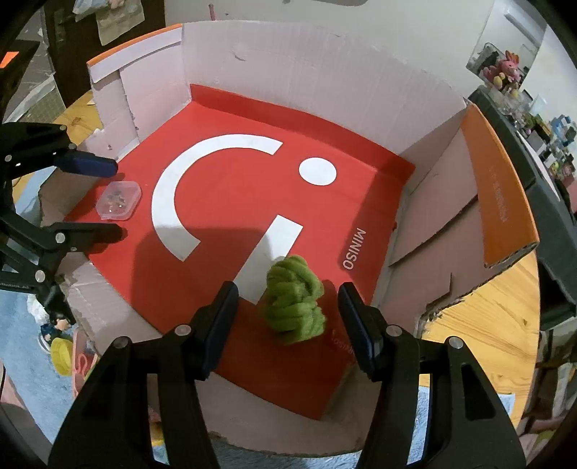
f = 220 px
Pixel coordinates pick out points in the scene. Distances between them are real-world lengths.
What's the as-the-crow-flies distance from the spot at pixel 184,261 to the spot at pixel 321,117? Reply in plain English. I get 15.6 centimeters.
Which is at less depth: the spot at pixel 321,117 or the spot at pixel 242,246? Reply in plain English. The spot at pixel 242,246 is in front.
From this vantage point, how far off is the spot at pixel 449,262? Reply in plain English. 7.7 centimeters.
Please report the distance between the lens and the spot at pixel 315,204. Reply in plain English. 15.8 centimeters or so.
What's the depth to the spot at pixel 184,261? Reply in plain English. Approximately 13.2 centimeters.
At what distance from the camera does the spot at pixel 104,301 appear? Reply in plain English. It's about 11.3 centimeters away.
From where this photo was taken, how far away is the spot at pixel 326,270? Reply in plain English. Approximately 13.5 centimeters.
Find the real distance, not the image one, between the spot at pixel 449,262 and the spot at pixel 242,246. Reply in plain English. ~11.6 centimeters
